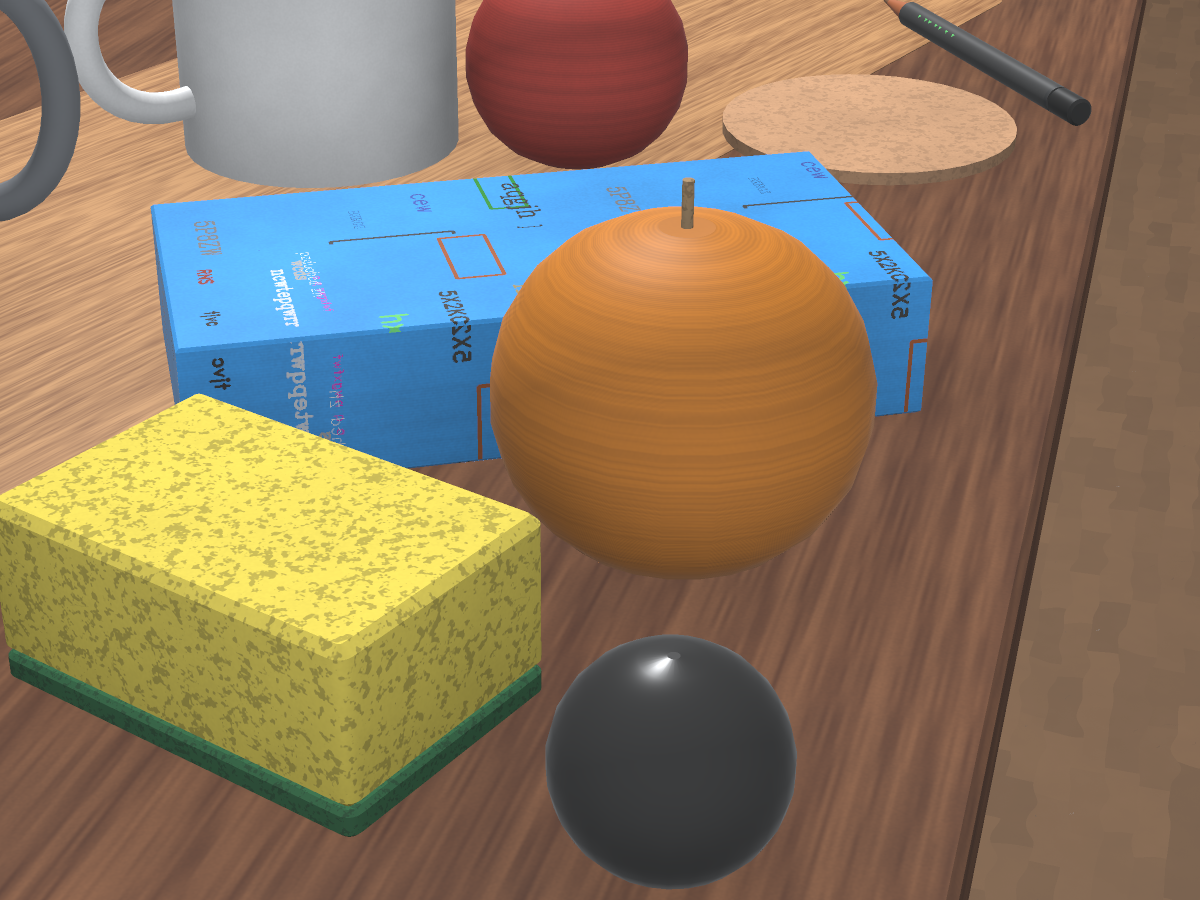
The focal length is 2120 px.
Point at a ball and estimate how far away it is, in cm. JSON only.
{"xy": [671, 761], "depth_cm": 33.9}
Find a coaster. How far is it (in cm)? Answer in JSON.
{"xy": [873, 127], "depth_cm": 69.2}
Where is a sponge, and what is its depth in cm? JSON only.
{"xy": [273, 606], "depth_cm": 36.7}
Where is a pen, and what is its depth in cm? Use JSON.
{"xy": [993, 62], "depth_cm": 74.3}
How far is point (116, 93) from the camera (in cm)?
64.3
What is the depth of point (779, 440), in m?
0.413
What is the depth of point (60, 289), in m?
0.583
